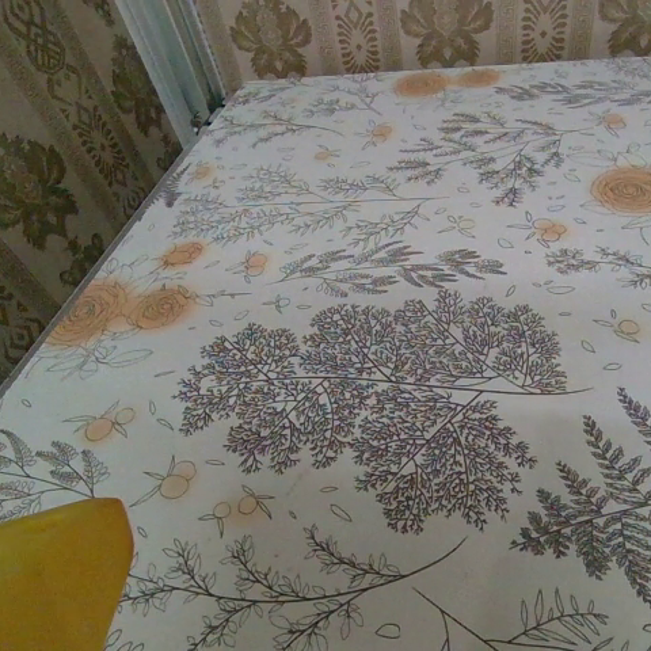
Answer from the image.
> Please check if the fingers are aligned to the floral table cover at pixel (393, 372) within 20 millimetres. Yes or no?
no
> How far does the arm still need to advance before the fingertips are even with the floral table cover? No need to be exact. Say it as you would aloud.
one hundred thirteen millimetres
